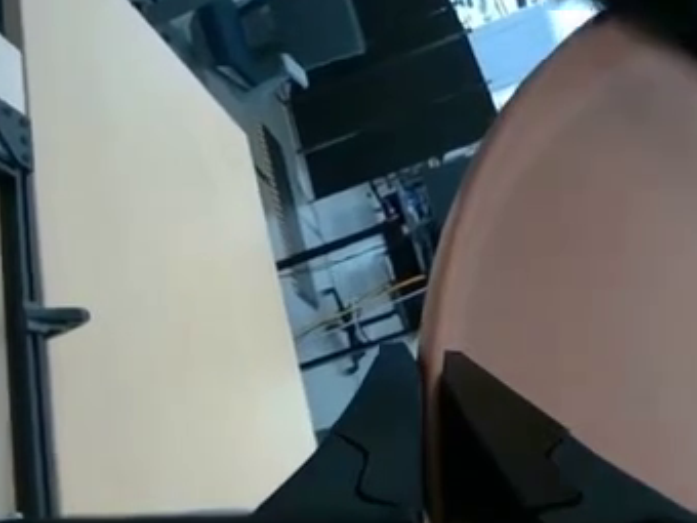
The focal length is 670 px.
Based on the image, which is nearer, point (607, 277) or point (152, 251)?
point (607, 277)

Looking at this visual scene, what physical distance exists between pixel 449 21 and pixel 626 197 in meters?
5.15

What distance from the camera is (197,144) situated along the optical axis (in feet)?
3.98

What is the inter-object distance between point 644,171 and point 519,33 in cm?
512.5

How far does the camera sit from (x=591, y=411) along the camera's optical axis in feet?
0.42

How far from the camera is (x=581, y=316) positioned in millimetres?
130

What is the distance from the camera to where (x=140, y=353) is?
76.5cm

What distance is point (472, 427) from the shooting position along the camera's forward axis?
7.8 centimetres

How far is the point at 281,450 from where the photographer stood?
3.533 ft

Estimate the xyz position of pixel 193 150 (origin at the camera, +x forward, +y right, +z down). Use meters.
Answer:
(1.175, -0.269, -0.193)

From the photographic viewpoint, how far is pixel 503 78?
481.8 centimetres

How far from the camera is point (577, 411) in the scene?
12.7 centimetres

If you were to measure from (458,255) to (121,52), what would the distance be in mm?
1034

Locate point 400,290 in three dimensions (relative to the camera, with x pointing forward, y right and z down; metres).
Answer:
(2.841, 0.228, 0.124)

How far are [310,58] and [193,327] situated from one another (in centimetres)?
272.3

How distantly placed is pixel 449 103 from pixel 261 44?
1.87 meters

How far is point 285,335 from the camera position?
1.31m

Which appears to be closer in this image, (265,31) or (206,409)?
(206,409)

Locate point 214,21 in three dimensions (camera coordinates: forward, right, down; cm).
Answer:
(315.4, -62.8, -112.8)

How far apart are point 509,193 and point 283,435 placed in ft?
3.41

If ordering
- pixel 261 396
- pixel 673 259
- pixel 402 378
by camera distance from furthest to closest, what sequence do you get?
1. pixel 261 396
2. pixel 673 259
3. pixel 402 378

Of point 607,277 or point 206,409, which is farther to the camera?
point 206,409

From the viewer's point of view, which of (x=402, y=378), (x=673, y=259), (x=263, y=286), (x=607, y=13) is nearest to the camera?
(x=402, y=378)
